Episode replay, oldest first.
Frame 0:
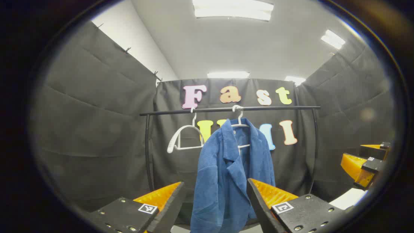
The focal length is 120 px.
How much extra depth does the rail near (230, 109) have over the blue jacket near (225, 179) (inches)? ~5.8in
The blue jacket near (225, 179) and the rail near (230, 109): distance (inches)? ~12.4in
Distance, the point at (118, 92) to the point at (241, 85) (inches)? ~51.9in
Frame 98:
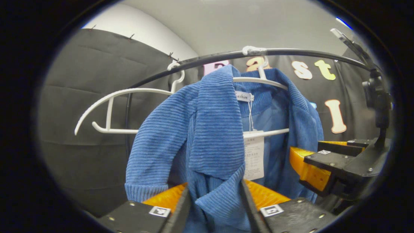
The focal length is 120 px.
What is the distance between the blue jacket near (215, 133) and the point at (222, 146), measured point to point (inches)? ~0.6in
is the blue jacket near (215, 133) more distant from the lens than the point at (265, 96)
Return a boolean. false
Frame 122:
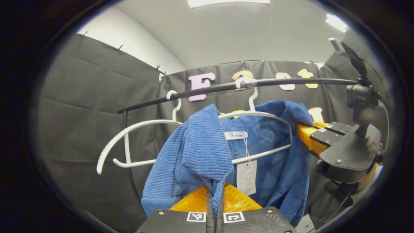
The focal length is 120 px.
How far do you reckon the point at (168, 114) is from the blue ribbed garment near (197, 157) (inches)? ~40.3in
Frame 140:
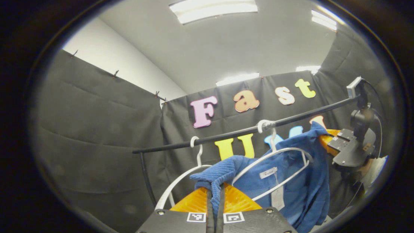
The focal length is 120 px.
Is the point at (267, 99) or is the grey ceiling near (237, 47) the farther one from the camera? the grey ceiling near (237, 47)
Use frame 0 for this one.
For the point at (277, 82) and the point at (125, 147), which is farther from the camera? the point at (277, 82)
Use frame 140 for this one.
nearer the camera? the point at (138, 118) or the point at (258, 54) the point at (138, 118)
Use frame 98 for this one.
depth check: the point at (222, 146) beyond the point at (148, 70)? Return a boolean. false
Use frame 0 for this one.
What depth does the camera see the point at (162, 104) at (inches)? ~51.4in
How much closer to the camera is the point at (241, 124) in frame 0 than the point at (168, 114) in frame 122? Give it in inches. 23.4in
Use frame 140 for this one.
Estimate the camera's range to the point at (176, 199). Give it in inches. ~30.3in
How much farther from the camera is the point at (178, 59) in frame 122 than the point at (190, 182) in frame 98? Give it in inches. 90.7in
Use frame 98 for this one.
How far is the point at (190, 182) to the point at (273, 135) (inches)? ~6.0in
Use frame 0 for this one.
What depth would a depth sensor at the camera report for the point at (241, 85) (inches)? ~53.2in
